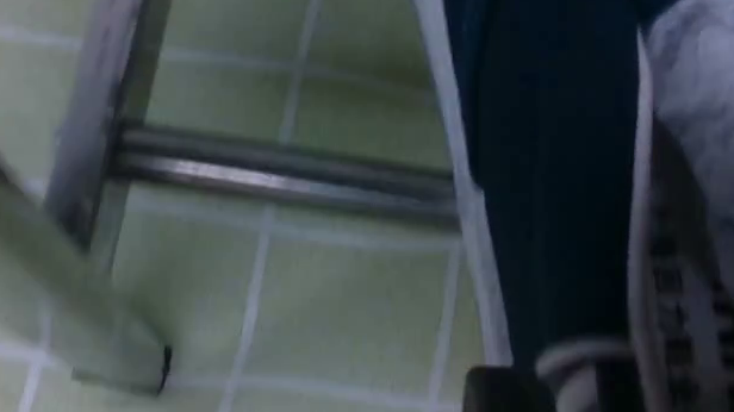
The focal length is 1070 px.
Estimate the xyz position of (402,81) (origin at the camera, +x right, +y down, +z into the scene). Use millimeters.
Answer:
(9, -33, 281)

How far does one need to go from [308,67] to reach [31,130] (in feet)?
0.242

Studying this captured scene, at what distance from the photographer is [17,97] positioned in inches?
10.88

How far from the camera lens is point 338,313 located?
0.859ft

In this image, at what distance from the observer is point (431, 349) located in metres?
0.261

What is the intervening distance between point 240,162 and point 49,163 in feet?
0.302

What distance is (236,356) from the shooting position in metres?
0.257

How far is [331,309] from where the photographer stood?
262mm

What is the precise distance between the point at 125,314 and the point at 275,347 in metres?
0.061

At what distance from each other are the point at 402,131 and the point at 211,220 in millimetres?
54

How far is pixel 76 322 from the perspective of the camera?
0.604 feet

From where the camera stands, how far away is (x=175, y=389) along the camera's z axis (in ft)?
0.832

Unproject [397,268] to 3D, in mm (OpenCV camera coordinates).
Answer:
(7, 15, 266)

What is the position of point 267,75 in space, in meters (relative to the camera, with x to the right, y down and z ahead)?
(-0.026, -0.034, 0.278)

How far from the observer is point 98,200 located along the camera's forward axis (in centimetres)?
19.6

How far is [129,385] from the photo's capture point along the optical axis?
245 millimetres

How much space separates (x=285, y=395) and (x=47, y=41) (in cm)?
11.4

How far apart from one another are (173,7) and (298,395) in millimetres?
108
